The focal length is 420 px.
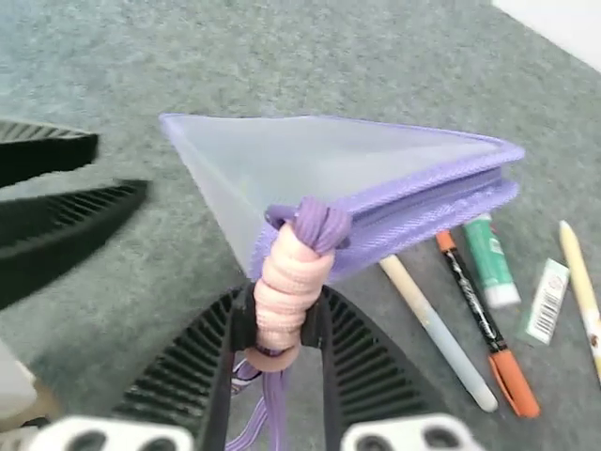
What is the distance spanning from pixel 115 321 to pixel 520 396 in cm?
26.0

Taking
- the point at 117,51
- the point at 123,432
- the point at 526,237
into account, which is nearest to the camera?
the point at 123,432

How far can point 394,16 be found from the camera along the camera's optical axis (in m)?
0.41

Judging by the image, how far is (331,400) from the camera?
8.7cm

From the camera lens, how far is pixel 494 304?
28.5cm

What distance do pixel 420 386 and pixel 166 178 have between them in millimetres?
273

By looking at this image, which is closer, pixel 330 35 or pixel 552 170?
pixel 552 170

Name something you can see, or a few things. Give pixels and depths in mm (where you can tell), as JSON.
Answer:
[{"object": "pouch", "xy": [376, 164]}, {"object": "pale pen", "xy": [437, 343], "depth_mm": 280}]

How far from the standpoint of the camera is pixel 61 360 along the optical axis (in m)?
0.26

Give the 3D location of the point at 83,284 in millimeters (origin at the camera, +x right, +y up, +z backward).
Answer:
(-150, -38, -281)

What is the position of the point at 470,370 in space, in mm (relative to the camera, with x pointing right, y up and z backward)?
(102, -92, -270)

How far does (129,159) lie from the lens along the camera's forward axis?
0.32m

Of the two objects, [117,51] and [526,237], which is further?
[117,51]

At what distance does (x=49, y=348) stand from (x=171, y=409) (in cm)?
23.1

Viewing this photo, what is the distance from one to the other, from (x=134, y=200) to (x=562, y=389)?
0.28 meters

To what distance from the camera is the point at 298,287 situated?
11.5 cm

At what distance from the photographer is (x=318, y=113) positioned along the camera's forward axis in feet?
1.16

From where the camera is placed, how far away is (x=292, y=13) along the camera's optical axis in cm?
39.6
